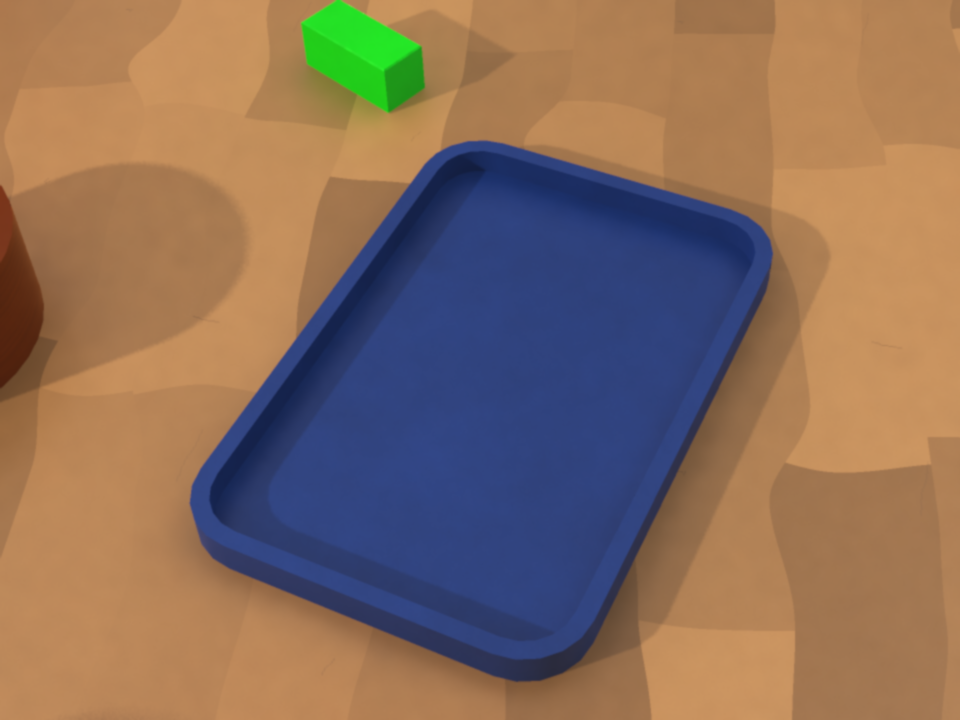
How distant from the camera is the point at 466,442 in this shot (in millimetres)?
569

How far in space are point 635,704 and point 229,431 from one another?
0.574 feet

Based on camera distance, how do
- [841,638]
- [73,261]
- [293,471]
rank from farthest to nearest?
[73,261] → [293,471] → [841,638]

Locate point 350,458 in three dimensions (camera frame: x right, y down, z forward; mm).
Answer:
(-47, 36, 566)

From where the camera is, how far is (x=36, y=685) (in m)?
0.512

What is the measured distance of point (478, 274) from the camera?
625mm

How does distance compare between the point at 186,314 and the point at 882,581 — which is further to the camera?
the point at 186,314

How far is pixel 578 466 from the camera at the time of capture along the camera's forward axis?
0.560 meters

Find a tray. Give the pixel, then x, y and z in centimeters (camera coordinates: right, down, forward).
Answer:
(488, 407), at (0.3, 1.8, 58.0)

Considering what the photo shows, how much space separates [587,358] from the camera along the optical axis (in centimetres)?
59.4

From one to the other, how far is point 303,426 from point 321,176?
0.460ft

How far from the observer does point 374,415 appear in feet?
1.900

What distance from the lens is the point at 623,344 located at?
59.8cm

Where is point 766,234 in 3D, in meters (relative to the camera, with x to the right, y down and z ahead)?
(0.114, -0.050, 0.619)

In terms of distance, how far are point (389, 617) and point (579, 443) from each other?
10.1 centimetres

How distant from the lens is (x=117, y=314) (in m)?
0.622

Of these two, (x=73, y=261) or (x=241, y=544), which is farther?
(x=73, y=261)

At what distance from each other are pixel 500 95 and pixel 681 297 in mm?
148
